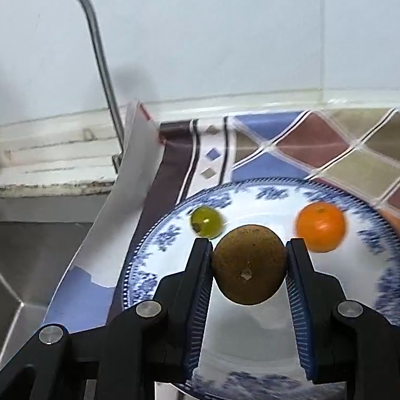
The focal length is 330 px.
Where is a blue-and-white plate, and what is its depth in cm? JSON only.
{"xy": [392, 272], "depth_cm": 21.3}
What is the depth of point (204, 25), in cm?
33.3
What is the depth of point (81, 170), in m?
0.381
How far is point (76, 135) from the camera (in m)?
0.389
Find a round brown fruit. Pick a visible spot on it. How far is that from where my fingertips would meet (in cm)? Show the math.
Where the fingertips would meet: at (248, 250), depth: about 13.1 cm
Round brown fruit: at (248, 272), depth: about 9.8 cm
Forward = object depth - fingertip depth = 9.8 - 13.1 = -3.3 cm
Right of the fingertips: about 0.0 cm
Down from the fingertips: about -0.1 cm
Total distance = sqrt(forward^2 + right^2 + down^2) = sqrt((-3.3)^2 + 0.0^2 + (-0.1)^2) = 3.3 cm
